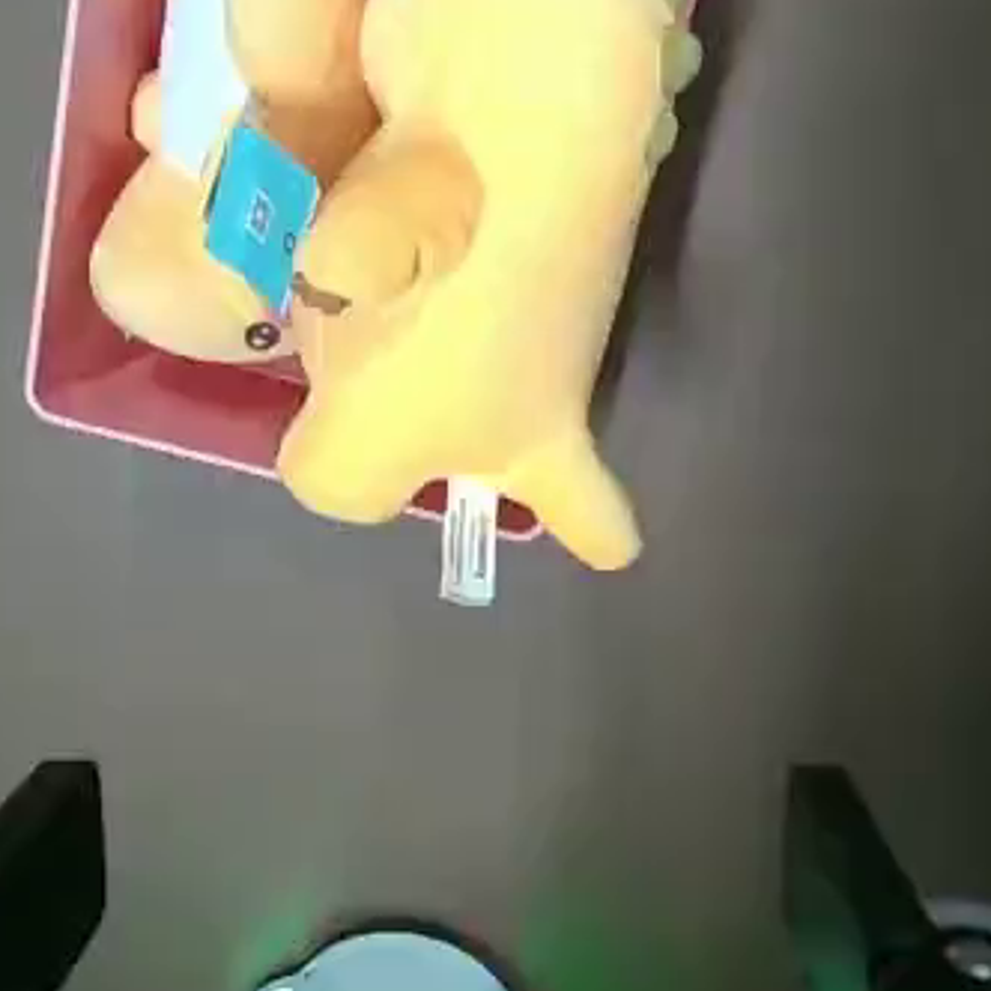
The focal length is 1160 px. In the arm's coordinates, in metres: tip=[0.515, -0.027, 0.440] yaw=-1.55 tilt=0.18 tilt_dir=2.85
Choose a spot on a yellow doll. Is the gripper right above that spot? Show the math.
Yellow doll: pixel (529, 55)
Going straight down, the gripper lands at: (542, 330)
Gap right in the image ≈ -0.004 m
Gap up in the image ≈ 0.094 m
Image right, in the arm's axes = (cos(yaw), sin(yaw)) = (cos(-1.55), sin(-1.55)) = (0.021, -1.000)
Image up, in the arm's axes = (-sin(yaw), cos(yaw)) = (1.000, 0.021)
Move = gap right × image right + gap up × image up = -0.004 × (0.021, -1.000) + 0.094 × (1.000, 0.021) = (0.094, 0.006) m
Target = tip + move = (0.515, -0.027) + (0.094, 0.006) = (0.609, -0.021) m
Length of the move = √(0.094² + 0.006²) = 0.094 m
Lined up (within 0.02 m)? 0.094 ≥ 0.02, so no
